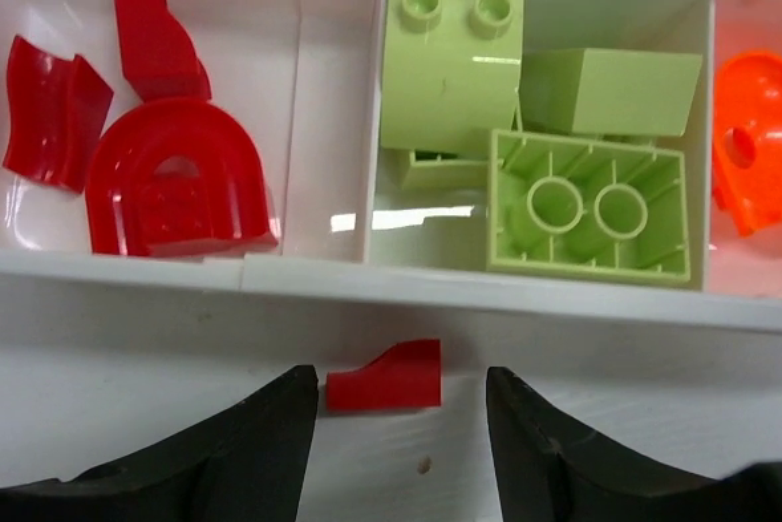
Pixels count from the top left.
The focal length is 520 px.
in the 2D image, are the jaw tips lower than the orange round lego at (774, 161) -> Yes.
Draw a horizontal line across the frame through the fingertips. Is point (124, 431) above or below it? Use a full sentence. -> Point (124, 431) appears below the fingertips in the frame.
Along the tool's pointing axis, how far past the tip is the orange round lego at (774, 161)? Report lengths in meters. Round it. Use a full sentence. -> The approach-axis offset between the TCP and the orange round lego at (774, 161) is 0.05 m.
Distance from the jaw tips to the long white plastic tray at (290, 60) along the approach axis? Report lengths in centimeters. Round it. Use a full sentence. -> The approach-axis offset between the TCP and the long white plastic tray at (290, 60) is 8 cm.
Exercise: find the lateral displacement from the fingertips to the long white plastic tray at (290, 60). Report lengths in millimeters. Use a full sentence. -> The arm's lateral step to align the jaws with the long white plastic tray at (290, 60) is 36 mm left.
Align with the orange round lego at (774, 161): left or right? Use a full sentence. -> From the hand's current position, the orange round lego at (774, 161) is to the right.
